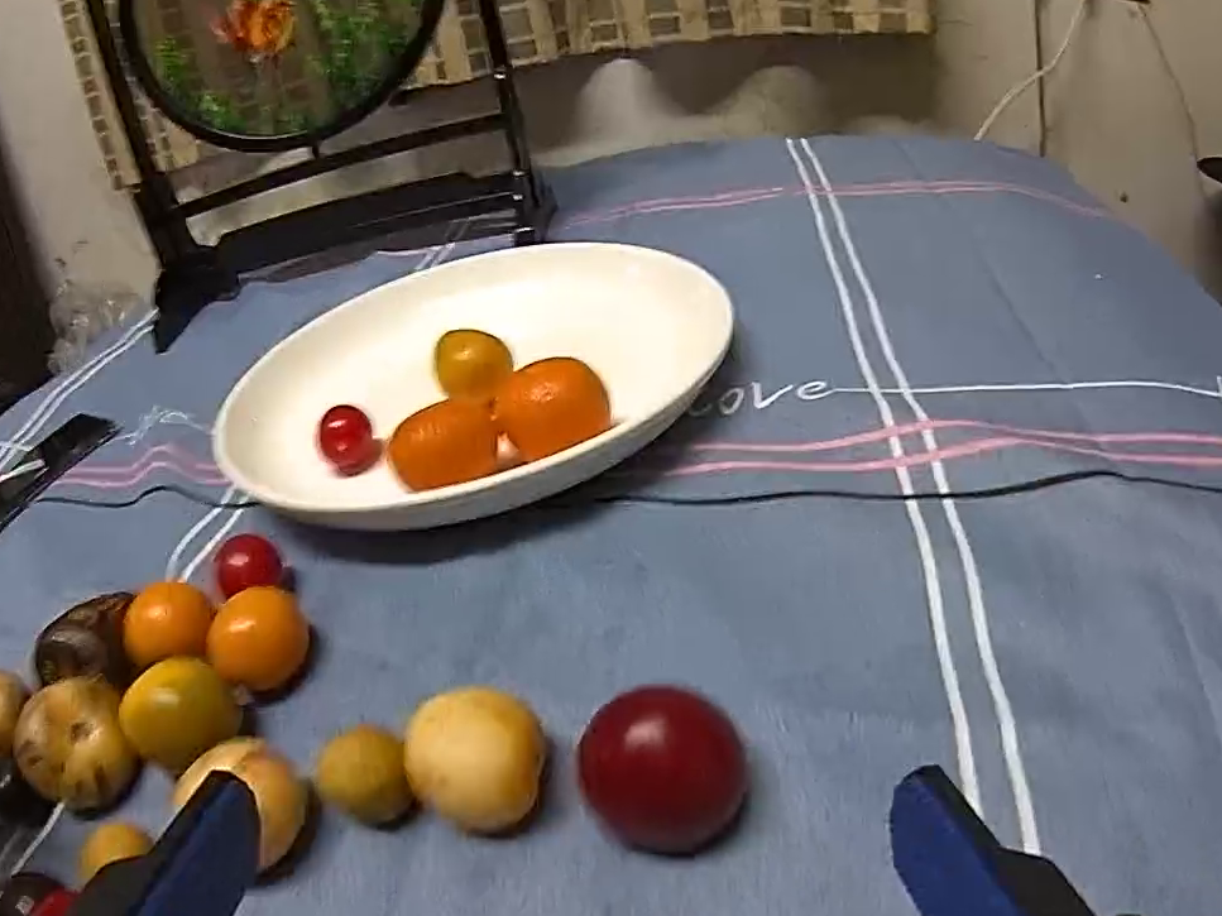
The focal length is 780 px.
1. If paper is unrolled rightward across the image from beyond both, which of the black tablet or the big red fruit located at column 661, row 767 vanishes under it second?
the big red fruit
2. Shove the black tablet away from the big red fruit located at column 661, row 767: does it go right or left in this picture?
left
3. Is the left half of the image free of the part of the white oval dish located at column 288, row 392?
no
4. Pulled directly away from the camera, would the black tablet lead the way ahead of the big red fruit located at column 661, row 767?
yes
5. With two side-by-side cameras at this spot, which would have the smaller pixel offset between views: the yellow fruit located at column 471, row 363 or the big red fruit located at column 661, row 767?
the yellow fruit
6. If this photo were flipped upside down, would the big red fruit located at column 661, row 767 appear below the black tablet?
no
